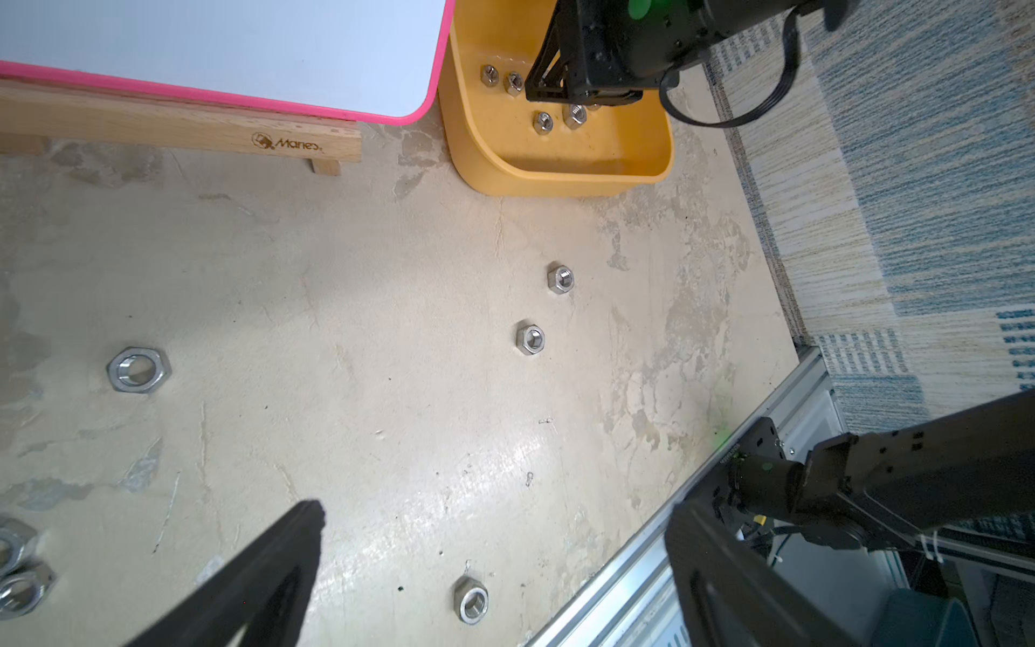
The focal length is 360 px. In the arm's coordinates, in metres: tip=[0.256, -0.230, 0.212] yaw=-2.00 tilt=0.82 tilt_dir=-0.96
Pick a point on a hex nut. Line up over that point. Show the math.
Hex nut: pixel (562, 277)
Going straight down, the gripper lands at: (372, 442)
Gap right in the image ≈ 0.170 m
Gap up in the image ≈ 0.140 m
Image right, in the arm's axes = (cos(yaw), sin(yaw)) = (cos(-2.00), sin(-2.00)) = (-0.416, -0.909)
Image up, in the arm's axes = (-sin(yaw), cos(yaw)) = (0.909, -0.416)
Move = gap right · image right + gap up · image up = 0.170 · (-0.416, -0.909) + 0.140 · (0.909, -0.416) = (0.057, -0.213) m
Target = tip + move = (0.256, -0.230) + (0.057, -0.213) = (0.313, -0.443) m
Length of the move = √(0.057² + (-0.213)²) = 0.220 m
Lined up before the move (within 0.02 m)? 0.220 ≥ 0.02, so no
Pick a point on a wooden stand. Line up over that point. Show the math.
Wooden stand: pixel (210, 131)
Going straight down, the gripper lands at: (372, 442)
Gap right in the image ≈ -0.105 m
Gap up in the image ≈ 0.161 m
Image right, in the arm's axes = (cos(yaw), sin(yaw)) = (cos(-2.00), sin(-2.00)) = (-0.416, -0.909)
Image up, in the arm's axes = (-sin(yaw), cos(yaw)) = (0.909, -0.416)
Move = gap right · image right + gap up · image up = -0.105 · (-0.416, -0.909) + 0.161 · (0.909, -0.416) = (0.190, 0.028) m
Target = tip + move = (0.256, -0.230) + (0.190, 0.028) = (0.446, -0.202) m
Length of the move = √(0.190² + 0.028²) = 0.192 m
Lined up before the move (within 0.02 m)? 0.192 ≥ 0.02, so no
